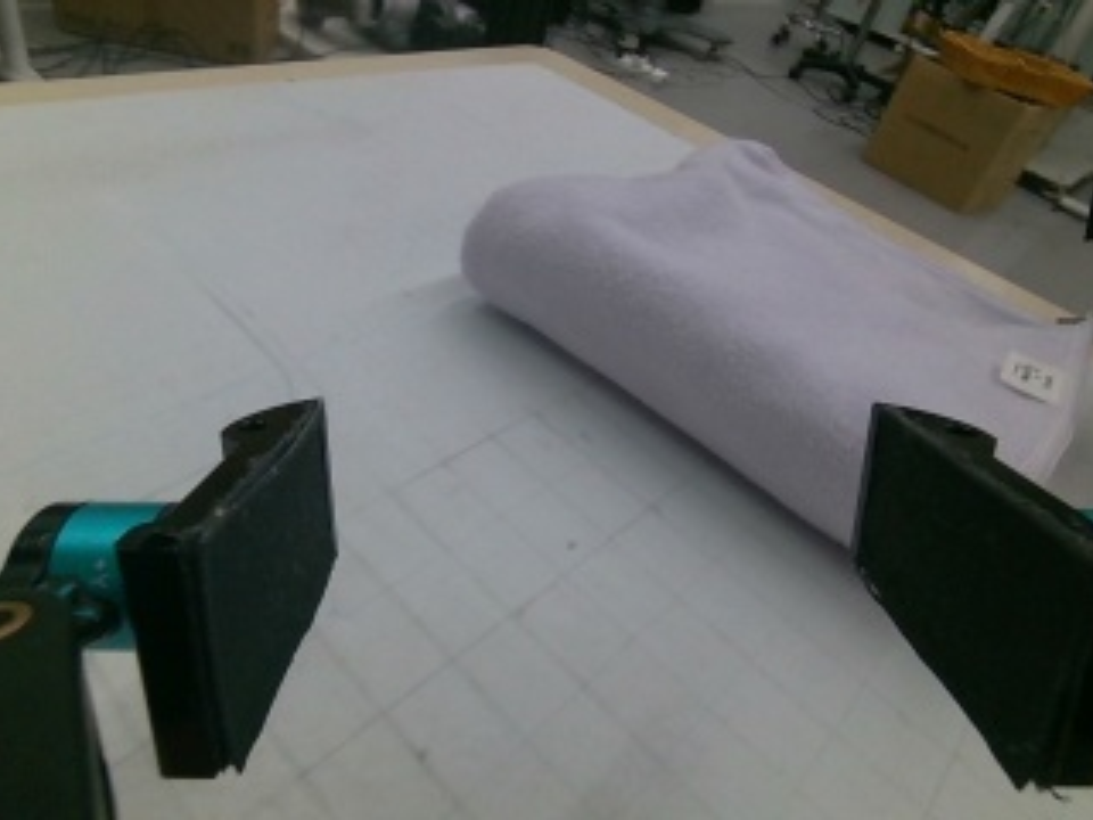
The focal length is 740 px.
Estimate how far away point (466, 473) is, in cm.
21.3
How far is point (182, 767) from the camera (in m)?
0.068
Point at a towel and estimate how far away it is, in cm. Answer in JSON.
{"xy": [756, 316], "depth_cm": 22.1}
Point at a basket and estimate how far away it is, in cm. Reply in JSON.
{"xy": [1022, 76], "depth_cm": 224.3}
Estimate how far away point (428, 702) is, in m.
0.161
